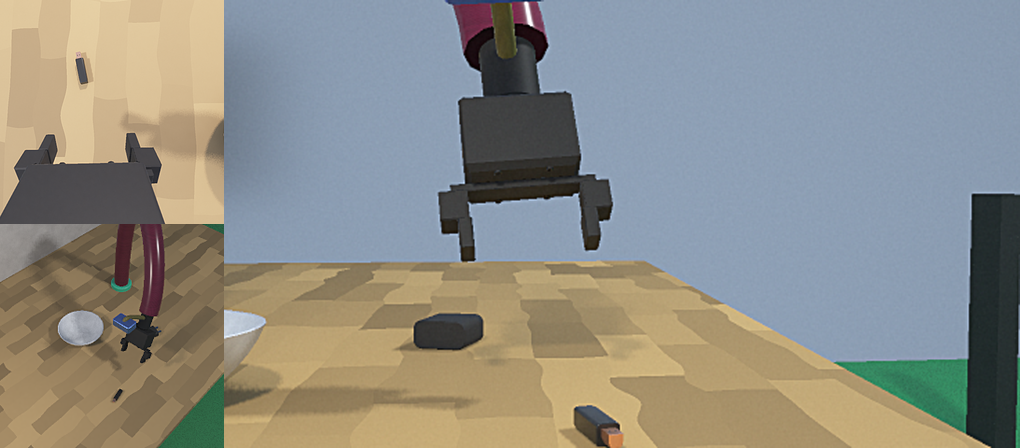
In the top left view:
**Estimate, in the real 3D scene, the distance from the surface at (x=218, y=50) to the plug at pixel (x=81, y=68). [cm]**
22

**Estimate the distance from the camera to the plug at pixel (x=81, y=68). [cm]**
24

**Give the depth of the surface at (x=70, y=16) relative to the camera. [cm]**
26

**does the surface at (x=79, y=5) exceed 50 cm in distance from the camera**
No.

